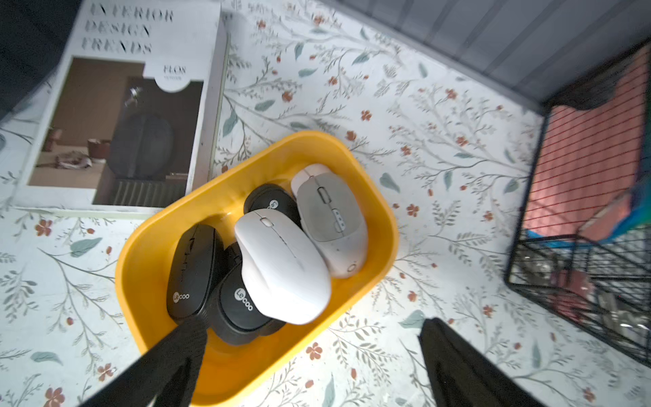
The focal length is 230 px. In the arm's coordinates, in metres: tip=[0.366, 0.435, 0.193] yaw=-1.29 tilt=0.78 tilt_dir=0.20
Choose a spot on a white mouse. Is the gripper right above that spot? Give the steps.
White mouse: pixel (285, 277)
Where the gripper would land: (308, 305)
Offset right in the image ~ -0.018 m
Offset up in the image ~ 0.020 m
Image right, in the arm's axes = (cos(yaw), sin(yaw)) = (cos(-1.29), sin(-1.29)) = (0.277, -0.961)
Image up, in the arm's axes = (-sin(yaw), cos(yaw)) = (0.961, 0.277)
Move = offset right * image right + offset up * image up = -0.018 * (0.277, -0.961) + 0.020 * (0.961, 0.277) = (0.014, 0.023) m
New position = tip + move = (0.366, 0.435) + (0.014, 0.023) = (0.380, 0.458) m
Length of the move = sqrt(0.014**2 + 0.023**2) = 0.027 m
Lined up (within 0.02 m)? 0.027 >= 0.02, so no
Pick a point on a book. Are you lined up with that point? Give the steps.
Book: pixel (120, 154)
Where the gripper would land: (308, 305)
Offset right in the image ~ -0.205 m
Offset up in the image ~ 0.137 m
Image right, in the arm's axes = (cos(yaw), sin(yaw)) = (cos(-1.29), sin(-1.29)) = (0.277, -0.961)
Image up, in the arm's axes = (-sin(yaw), cos(yaw)) = (0.961, 0.277)
Move = offset right * image right + offset up * image up = -0.205 * (0.277, -0.961) + 0.137 * (0.961, 0.277) = (0.075, 0.235) m
New position = tip + move = (0.366, 0.435) + (0.075, 0.235) = (0.441, 0.670) m
Length of the move = sqrt(0.075**2 + 0.235**2) = 0.247 m
Lined up (within 0.02 m)? 0.247 >= 0.02, so no
